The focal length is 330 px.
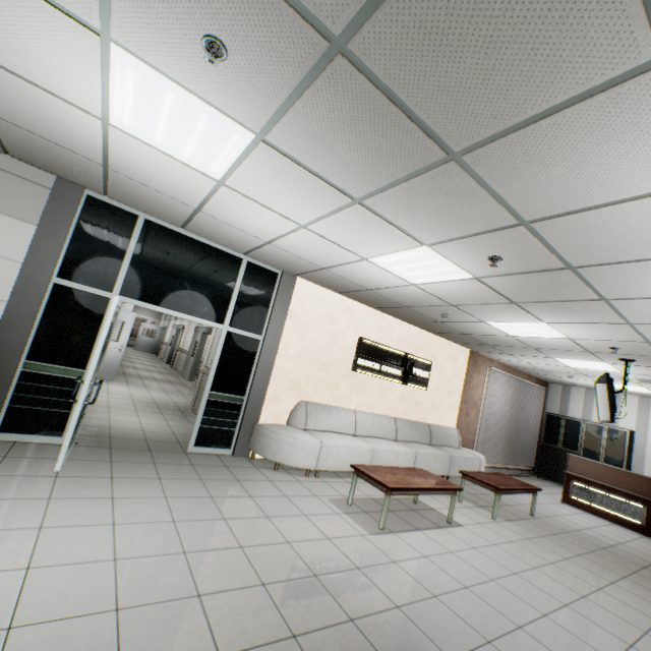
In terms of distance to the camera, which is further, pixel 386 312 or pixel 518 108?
pixel 386 312

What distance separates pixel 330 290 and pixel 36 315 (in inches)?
176

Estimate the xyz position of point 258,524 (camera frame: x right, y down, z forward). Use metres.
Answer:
(-0.70, 2.09, 3.43)

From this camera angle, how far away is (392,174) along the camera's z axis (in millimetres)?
2504

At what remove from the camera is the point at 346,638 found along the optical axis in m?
2.21

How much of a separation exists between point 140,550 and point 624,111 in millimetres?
4195

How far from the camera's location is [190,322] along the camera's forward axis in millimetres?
16766

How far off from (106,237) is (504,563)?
6.62 meters

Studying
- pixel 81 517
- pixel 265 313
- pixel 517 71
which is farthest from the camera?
pixel 265 313

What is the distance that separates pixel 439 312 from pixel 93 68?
5593 millimetres

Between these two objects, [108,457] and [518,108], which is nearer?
[518,108]

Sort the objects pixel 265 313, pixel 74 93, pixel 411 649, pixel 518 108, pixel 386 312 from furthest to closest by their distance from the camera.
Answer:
pixel 386 312 > pixel 265 313 > pixel 74 93 > pixel 411 649 > pixel 518 108

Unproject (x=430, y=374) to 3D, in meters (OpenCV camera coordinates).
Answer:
(2.67, 1.25, 8.27)

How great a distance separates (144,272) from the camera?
15.6 ft

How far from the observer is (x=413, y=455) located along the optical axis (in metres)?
6.61

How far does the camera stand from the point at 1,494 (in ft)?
9.35

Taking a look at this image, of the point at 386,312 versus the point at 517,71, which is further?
the point at 386,312

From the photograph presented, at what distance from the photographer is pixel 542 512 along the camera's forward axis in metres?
6.72

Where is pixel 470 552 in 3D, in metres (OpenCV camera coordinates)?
(1.78, 2.79, 4.00)

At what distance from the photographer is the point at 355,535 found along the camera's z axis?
12.2ft

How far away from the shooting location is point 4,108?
9.54ft

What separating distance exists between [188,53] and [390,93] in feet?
3.89

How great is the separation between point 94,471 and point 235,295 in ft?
9.87
